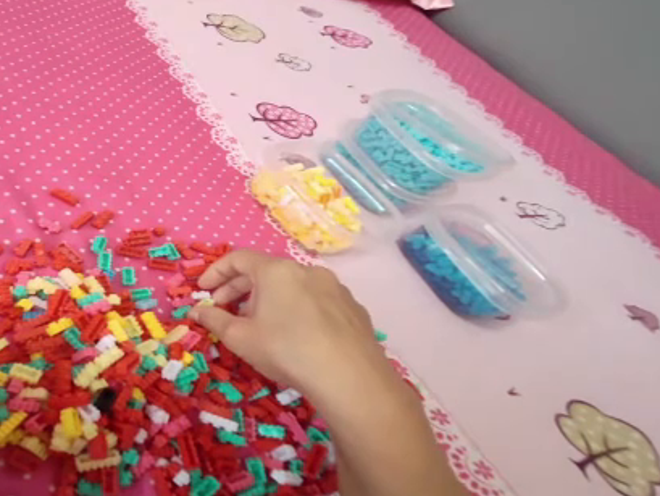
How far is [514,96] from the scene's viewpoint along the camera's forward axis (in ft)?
2.915

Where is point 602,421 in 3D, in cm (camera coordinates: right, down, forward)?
(17.8, 16.0, 48.8)

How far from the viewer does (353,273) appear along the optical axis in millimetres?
466

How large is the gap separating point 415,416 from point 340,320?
5.7 centimetres

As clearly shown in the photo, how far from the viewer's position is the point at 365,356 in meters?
0.256

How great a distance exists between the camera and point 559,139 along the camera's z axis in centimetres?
85.5

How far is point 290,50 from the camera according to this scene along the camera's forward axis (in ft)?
2.123

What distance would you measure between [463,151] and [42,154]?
13.22 inches

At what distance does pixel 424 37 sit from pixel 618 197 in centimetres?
40.8

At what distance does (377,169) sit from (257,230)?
150 millimetres

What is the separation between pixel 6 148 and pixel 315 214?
239 millimetres

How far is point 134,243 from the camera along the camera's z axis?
1.033 feet

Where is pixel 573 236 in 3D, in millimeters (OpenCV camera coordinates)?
(237, -21, 677)

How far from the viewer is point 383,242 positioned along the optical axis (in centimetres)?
49.1

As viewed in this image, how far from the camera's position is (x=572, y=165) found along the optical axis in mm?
808

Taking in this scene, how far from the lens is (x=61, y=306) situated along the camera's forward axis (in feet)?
0.788

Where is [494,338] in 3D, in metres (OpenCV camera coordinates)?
(0.117, 0.091, 0.493)
